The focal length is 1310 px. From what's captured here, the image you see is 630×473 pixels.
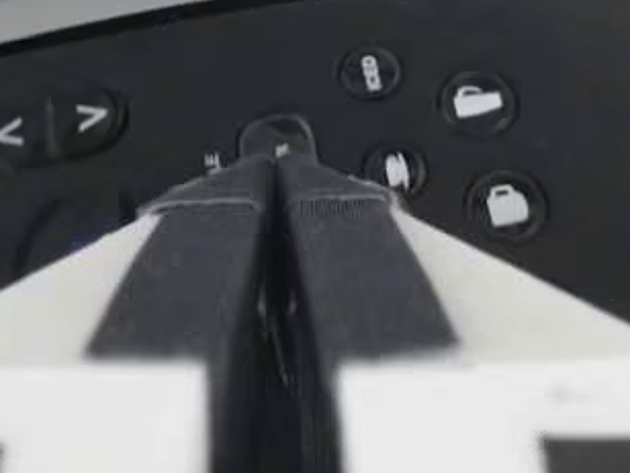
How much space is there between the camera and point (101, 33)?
194mm

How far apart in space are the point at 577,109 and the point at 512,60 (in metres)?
0.012

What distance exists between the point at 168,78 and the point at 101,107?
0.010m

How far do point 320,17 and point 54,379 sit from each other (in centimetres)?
12.7

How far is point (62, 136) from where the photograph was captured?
0.184 m

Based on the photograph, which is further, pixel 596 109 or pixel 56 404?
pixel 596 109

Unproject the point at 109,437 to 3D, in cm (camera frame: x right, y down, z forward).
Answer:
(-1.0, 1.0, 6.3)

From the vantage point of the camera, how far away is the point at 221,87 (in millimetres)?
185

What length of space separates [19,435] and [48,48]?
0.454ft

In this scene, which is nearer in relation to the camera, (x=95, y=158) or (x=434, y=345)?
(x=434, y=345)

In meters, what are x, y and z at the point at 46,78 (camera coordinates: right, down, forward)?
(-0.039, -0.023, 0.188)

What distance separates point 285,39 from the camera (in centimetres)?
18.7

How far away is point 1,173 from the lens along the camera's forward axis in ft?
0.604

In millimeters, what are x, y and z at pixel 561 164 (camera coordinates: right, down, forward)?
(33, -10, 177)

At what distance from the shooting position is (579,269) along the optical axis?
0.172 meters

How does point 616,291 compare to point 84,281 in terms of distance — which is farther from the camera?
point 616,291

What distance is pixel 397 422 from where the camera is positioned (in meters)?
0.065

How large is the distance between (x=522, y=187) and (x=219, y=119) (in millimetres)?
43

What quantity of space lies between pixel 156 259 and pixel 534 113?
0.328 feet

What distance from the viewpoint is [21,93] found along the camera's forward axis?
0.617 ft

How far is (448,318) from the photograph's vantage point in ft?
0.256
